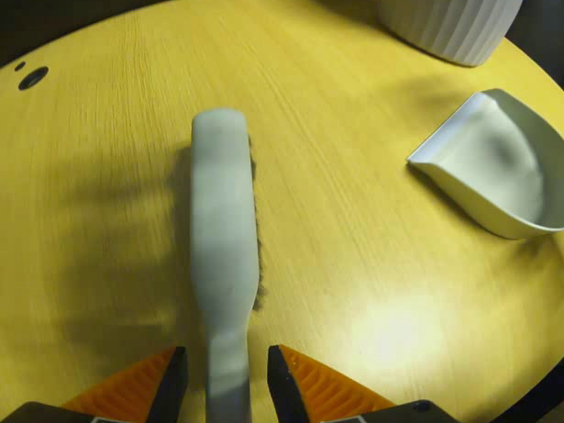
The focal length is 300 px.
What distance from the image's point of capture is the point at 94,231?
17.1cm

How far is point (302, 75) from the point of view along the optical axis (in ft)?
0.757

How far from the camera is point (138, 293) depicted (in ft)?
0.530

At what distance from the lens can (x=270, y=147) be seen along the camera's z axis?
0.665 ft

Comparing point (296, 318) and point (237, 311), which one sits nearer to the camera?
point (237, 311)

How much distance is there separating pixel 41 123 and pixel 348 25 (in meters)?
0.350

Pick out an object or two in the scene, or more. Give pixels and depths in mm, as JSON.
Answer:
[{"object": "tabletop", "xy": [93, 205], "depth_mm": 176}]

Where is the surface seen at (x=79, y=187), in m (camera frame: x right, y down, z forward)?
(-0.149, -0.022, 0.179)

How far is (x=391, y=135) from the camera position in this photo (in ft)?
0.710

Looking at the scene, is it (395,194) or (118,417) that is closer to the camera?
(118,417)

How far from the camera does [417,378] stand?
0.158 meters

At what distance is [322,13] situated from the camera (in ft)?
0.907

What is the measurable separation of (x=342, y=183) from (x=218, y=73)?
15.0 cm

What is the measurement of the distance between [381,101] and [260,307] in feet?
0.680

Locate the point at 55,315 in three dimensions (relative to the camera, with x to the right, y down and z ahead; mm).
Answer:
(-154, 84, 148)

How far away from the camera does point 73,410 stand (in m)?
0.056

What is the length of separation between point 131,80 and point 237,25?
13.5 centimetres

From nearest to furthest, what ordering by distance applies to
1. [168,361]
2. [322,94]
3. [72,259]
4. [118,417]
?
1. [118,417]
2. [168,361]
3. [72,259]
4. [322,94]
